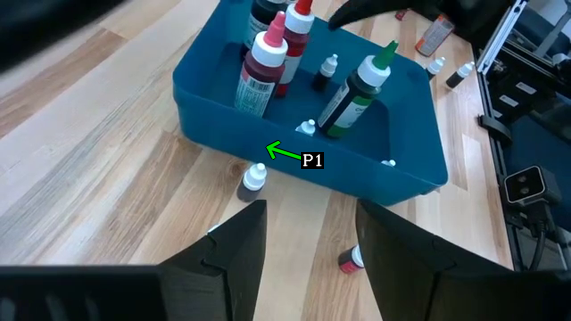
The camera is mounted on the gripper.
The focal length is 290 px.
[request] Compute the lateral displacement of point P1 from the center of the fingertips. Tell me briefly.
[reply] About 2.7cm left, I think.
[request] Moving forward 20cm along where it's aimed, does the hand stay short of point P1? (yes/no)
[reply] No
